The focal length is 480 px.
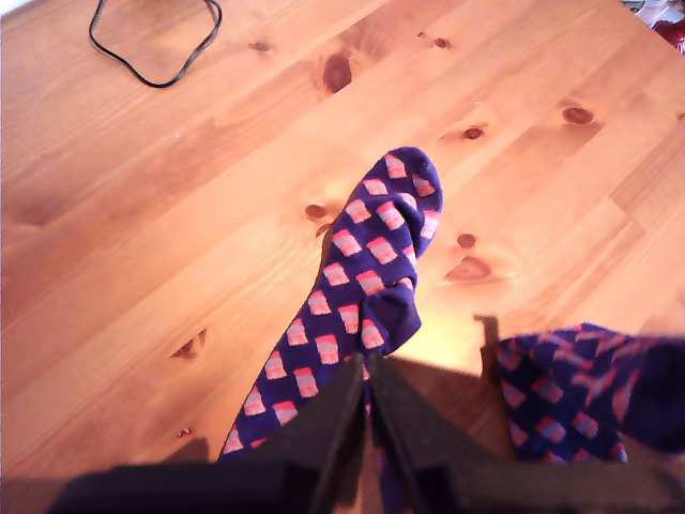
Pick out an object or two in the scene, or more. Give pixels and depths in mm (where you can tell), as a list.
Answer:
- flat sock (358, 290): 358 mm
- hanging sock (578, 390)
- thin black cable (161, 85)

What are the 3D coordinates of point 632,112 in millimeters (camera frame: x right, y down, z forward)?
(271, -150, 476)

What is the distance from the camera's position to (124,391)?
34.2 cm

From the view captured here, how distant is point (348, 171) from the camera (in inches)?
16.46

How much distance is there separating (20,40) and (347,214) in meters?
0.325

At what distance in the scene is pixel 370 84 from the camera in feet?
1.471

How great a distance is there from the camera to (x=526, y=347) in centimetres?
35.6

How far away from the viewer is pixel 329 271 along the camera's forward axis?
366mm

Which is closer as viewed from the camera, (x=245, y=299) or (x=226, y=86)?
(x=245, y=299)

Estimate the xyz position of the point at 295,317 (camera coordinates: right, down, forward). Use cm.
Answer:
(-4.4, 3.8, 36.3)

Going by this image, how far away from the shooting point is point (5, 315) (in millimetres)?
348

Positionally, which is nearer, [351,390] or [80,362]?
[351,390]

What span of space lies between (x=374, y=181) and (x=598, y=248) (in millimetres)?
208

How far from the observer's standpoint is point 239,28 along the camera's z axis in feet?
1.471

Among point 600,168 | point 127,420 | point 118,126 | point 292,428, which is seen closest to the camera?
point 292,428

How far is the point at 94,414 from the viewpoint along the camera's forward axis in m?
0.335

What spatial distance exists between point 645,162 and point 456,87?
0.192m

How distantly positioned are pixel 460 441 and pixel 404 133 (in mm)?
384
